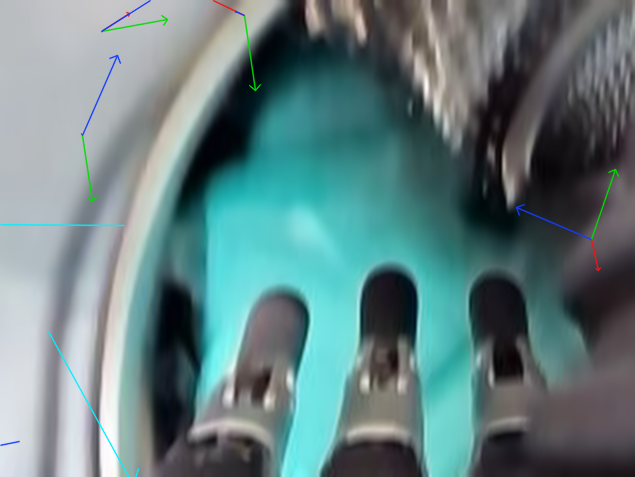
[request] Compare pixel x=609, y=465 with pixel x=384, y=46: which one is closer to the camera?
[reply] pixel x=609, y=465
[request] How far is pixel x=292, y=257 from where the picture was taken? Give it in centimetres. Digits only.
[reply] 14.6
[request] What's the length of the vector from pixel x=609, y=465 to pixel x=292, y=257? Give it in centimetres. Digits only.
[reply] 10.3
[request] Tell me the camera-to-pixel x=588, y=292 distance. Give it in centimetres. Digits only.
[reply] 5.2
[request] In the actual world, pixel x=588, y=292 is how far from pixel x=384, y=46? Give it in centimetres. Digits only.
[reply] 7.2
